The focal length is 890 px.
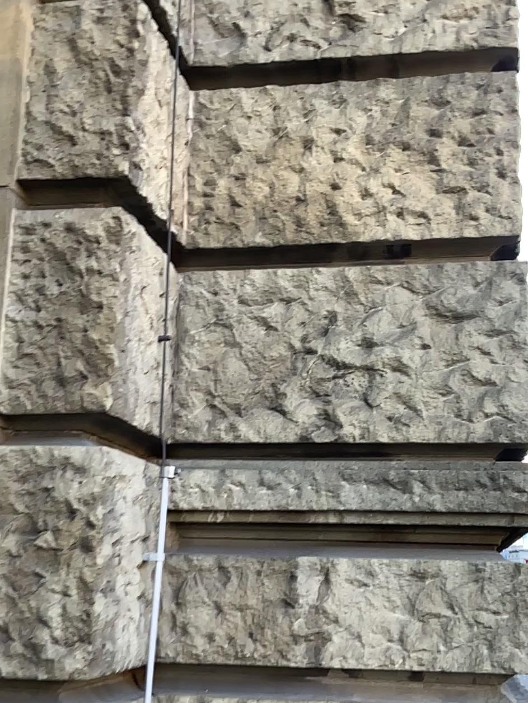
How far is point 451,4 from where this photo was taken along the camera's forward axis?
2320 millimetres

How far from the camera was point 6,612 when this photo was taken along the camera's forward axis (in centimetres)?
172

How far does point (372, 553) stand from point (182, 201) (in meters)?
1.01

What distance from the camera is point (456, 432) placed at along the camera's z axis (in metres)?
2.05

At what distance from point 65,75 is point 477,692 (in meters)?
1.65

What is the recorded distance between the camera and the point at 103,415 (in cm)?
193

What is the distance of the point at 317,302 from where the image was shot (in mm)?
2194

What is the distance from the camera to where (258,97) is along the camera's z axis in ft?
7.78

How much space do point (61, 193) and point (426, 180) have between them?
88 centimetres

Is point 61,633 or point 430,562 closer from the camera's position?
point 61,633

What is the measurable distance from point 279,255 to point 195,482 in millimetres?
617

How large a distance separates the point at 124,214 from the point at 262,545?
2.68 feet

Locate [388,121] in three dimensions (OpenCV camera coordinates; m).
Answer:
(0.32, -0.58, 2.27)

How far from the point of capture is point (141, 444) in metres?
1.99

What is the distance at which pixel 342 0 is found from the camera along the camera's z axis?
7.86 feet

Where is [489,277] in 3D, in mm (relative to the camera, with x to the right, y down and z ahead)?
(545, -180, 2137)

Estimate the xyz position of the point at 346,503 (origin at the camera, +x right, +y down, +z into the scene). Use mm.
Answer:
(190, 350, 2035)

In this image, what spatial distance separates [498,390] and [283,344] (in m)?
0.53

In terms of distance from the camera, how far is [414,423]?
2074mm
